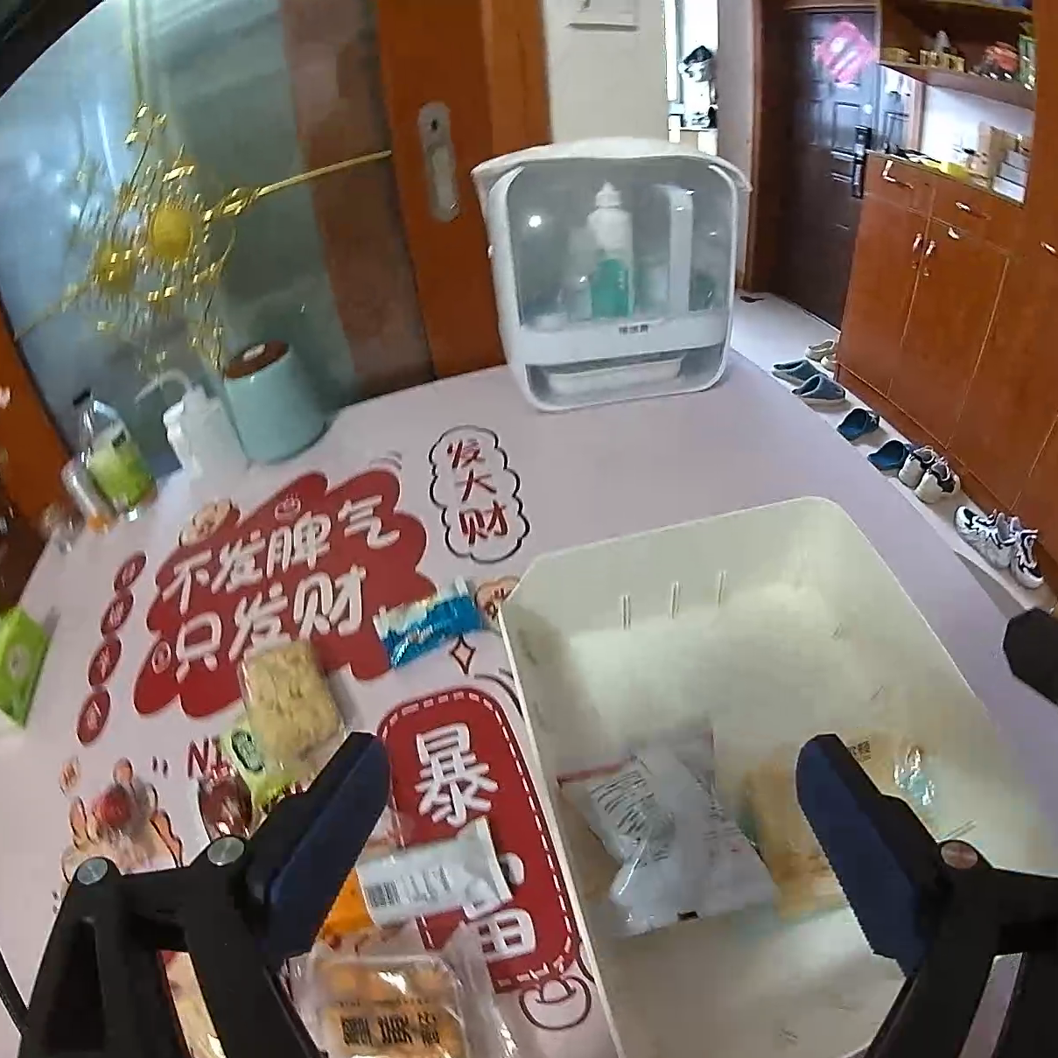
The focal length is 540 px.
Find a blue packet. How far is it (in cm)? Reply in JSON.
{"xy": [413, 629], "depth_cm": 37.7}
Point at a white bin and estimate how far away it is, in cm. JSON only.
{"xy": [767, 621], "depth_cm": 38.6}
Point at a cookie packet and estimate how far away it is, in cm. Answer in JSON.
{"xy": [398, 1017], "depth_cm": 19.4}
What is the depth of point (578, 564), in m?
0.33
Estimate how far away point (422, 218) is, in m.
0.51
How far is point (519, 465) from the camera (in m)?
0.52
